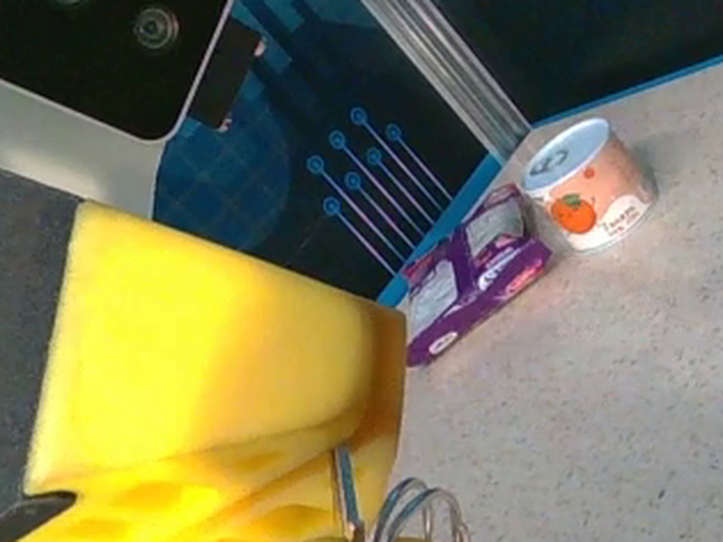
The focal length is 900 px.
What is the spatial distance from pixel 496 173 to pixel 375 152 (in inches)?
5.69

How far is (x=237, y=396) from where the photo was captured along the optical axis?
0.311 feet

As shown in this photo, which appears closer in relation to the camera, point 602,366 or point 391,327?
point 391,327

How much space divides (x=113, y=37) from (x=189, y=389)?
0.306 feet

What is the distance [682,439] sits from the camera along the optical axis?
432mm

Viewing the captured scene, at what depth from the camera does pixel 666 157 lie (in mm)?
662

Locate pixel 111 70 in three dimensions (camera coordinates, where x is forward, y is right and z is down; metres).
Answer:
(0.166, -0.046, -0.037)

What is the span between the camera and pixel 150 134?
173 mm

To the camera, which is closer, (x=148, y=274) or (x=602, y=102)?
(x=148, y=274)

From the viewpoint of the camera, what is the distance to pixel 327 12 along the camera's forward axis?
2.940ft

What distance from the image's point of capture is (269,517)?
114 millimetres

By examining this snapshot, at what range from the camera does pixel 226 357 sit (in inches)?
3.78

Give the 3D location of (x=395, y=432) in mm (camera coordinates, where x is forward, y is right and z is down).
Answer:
(99, 4, 18)

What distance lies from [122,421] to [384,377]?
1.10 inches

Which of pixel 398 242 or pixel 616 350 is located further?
pixel 398 242

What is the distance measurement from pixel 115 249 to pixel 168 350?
0.043 feet

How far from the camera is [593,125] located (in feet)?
2.078

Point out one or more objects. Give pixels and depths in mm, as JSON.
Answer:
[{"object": "slim dark-grey metal key", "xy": [347, 485], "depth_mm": 101}]
